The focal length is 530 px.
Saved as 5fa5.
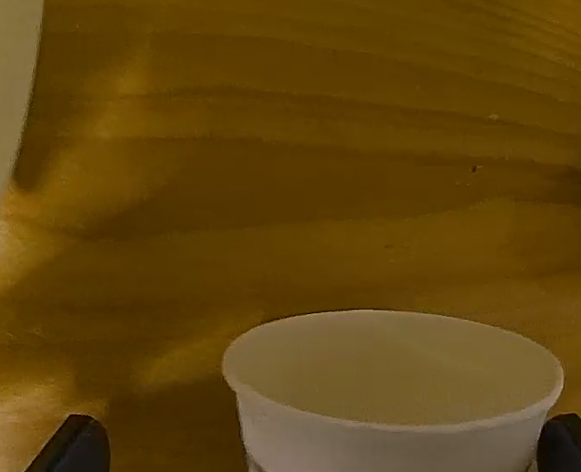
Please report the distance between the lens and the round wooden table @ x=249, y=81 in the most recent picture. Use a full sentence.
The camera is separated from the round wooden table @ x=249, y=81 in the most recent picture by 13.3 centimetres.

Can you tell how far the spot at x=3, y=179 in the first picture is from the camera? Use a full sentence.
In camera coordinates, the spot at x=3, y=179 in the first picture has a depth of 10.3 centimetres.

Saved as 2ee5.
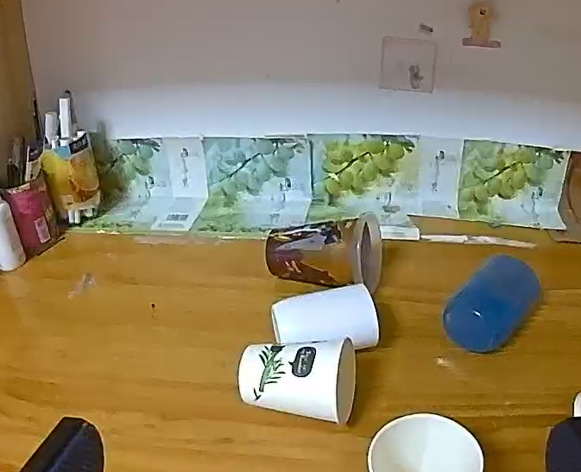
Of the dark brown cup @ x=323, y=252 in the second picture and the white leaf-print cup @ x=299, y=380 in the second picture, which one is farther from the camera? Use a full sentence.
Given the white leaf-print cup @ x=299, y=380 in the second picture and the dark brown cup @ x=323, y=252 in the second picture, the farther one from the lens is the dark brown cup.

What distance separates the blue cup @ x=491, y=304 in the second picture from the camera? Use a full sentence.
From the look of it, the blue cup @ x=491, y=304 in the second picture is 45.8 centimetres from the camera.

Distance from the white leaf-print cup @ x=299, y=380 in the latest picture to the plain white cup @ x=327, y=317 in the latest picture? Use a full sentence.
The vector from the plain white cup @ x=327, y=317 in the latest picture to the white leaf-print cup @ x=299, y=380 in the latest picture has a length of 8.5 centimetres.

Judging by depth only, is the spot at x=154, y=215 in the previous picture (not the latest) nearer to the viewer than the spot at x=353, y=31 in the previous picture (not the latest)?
Yep

